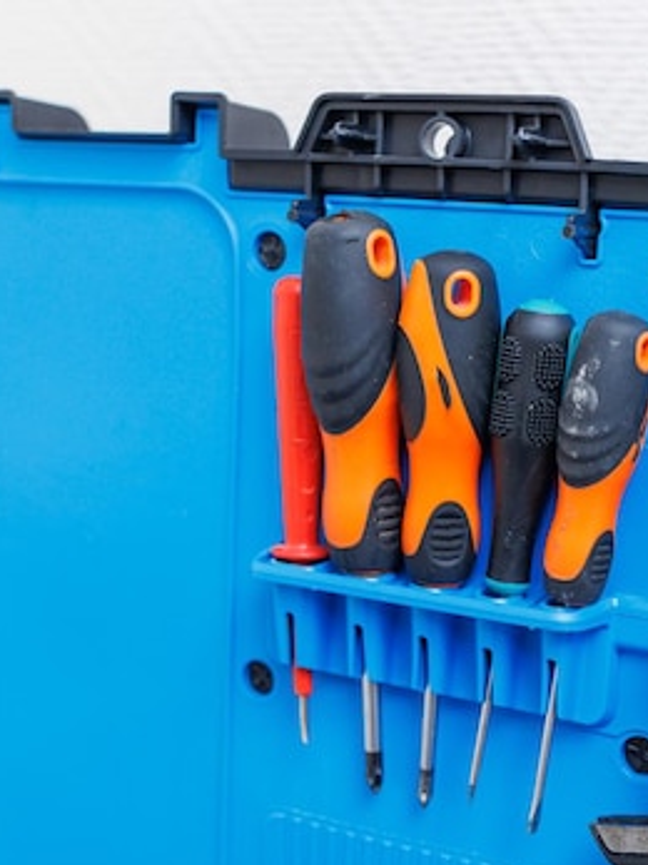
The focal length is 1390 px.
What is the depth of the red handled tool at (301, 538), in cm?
57.2
